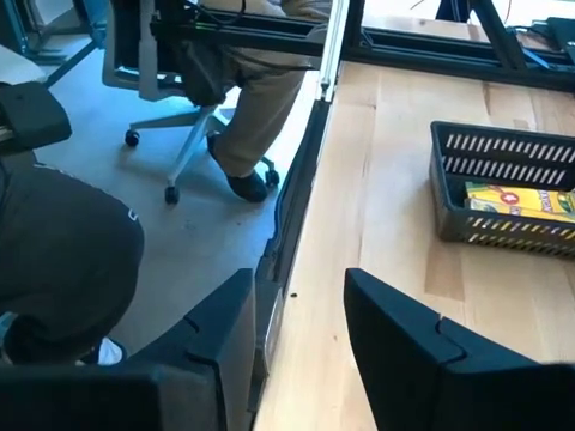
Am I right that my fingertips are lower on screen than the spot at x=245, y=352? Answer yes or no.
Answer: No.
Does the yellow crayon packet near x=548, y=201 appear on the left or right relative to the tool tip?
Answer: Right, as far as I can tell.
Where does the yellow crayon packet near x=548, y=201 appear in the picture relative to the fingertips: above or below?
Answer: The yellow crayon packet near x=548, y=201 appears above the fingertips in the picture.
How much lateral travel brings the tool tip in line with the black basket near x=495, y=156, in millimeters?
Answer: 199 mm to the right to line up with the black basket near x=495, y=156.
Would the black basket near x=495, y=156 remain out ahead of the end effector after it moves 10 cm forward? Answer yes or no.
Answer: yes
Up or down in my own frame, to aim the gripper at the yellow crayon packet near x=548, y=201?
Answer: To aim directly at the yellow crayon packet near x=548, y=201, the end effector must shift, in its own frame, down.
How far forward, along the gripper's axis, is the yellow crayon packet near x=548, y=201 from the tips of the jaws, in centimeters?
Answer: 22.3 cm forward.
